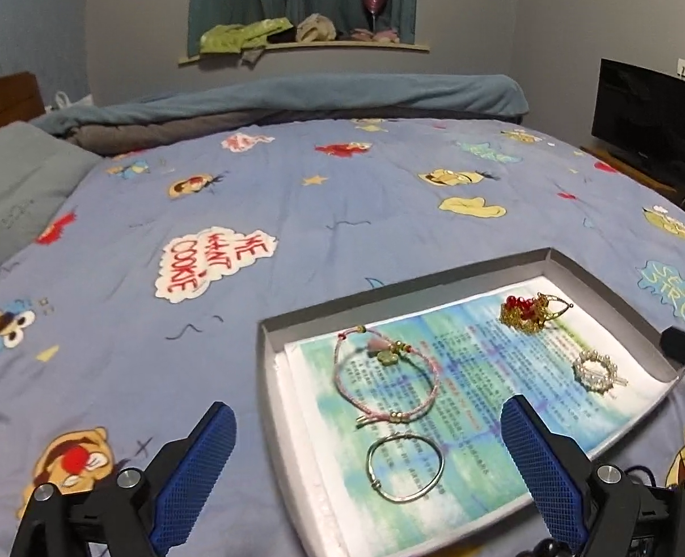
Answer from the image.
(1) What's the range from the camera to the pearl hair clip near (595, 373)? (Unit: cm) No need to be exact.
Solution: 22
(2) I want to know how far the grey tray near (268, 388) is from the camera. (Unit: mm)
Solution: 220
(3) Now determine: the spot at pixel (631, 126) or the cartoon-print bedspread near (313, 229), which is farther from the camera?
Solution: spot at pixel (631, 126)
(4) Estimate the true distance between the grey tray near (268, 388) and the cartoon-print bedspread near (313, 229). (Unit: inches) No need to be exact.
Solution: 10
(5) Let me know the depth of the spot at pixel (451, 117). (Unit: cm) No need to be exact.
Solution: 111
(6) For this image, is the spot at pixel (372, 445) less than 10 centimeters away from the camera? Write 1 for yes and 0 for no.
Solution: 0
